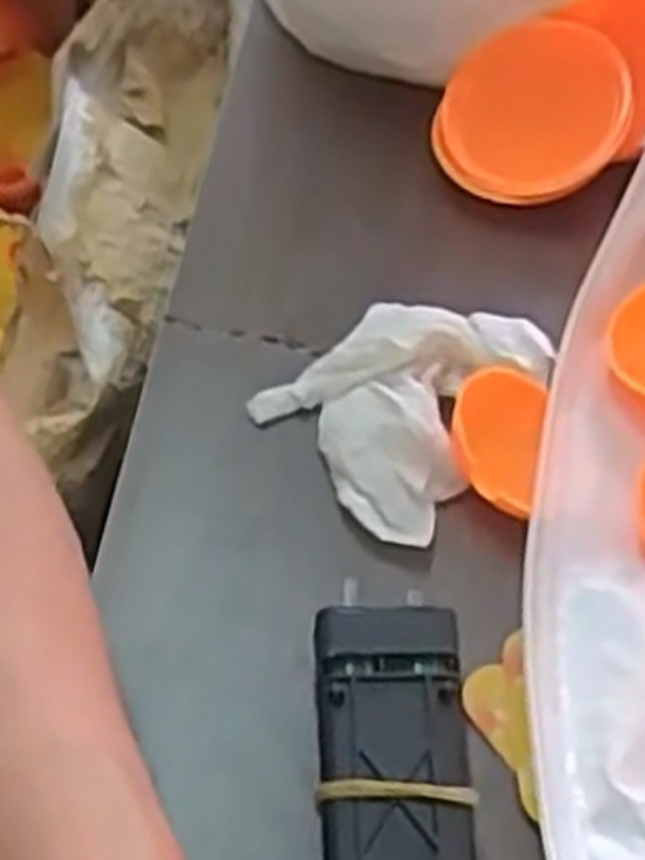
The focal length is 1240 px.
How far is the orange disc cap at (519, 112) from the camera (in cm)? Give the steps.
Edge pixels: (434, 113), (632, 112)
True span ≈ 6.0 cm
Apparent span = √((632 − 434)² + (113 − 112)²) = 198 px
Distance = focal length × true span ÷ apparent span = 1240 × 6.0 ÷ 198 = 37.6 cm
